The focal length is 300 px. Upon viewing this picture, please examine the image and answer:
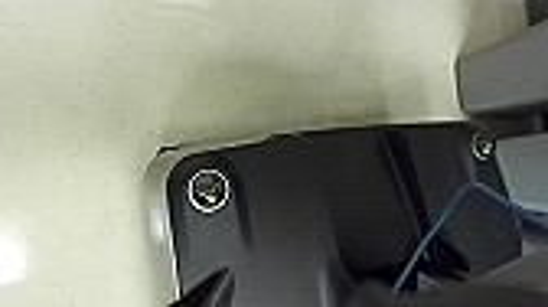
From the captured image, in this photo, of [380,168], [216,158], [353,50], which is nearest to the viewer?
[216,158]

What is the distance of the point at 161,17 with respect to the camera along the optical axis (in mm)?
664

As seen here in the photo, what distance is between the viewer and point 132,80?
62.7 cm

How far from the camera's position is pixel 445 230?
0.509m

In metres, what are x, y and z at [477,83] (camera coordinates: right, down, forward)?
(0.665, -0.229, 0.963)

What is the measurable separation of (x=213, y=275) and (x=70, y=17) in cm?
69.0

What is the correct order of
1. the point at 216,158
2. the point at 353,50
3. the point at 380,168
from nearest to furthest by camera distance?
the point at 216,158 → the point at 380,168 → the point at 353,50

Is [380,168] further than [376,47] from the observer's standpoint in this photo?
No

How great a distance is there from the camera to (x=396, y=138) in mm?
542

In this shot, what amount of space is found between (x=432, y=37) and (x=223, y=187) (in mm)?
961

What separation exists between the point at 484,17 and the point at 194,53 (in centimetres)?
109.3

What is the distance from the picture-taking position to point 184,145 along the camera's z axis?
25.25 inches

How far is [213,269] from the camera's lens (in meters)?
0.371

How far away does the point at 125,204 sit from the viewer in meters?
0.599

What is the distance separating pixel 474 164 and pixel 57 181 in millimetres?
801

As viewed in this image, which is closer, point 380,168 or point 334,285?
point 334,285

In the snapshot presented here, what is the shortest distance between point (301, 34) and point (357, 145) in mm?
415

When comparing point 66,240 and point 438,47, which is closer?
point 66,240

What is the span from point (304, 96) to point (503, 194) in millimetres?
485

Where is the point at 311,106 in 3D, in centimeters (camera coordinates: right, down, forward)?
(10.1, -12.6, 78.9)

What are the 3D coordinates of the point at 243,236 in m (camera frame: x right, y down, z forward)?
(-0.040, 0.110, 0.390)

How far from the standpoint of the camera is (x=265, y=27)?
29.99 inches

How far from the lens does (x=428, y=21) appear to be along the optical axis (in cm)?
99.5
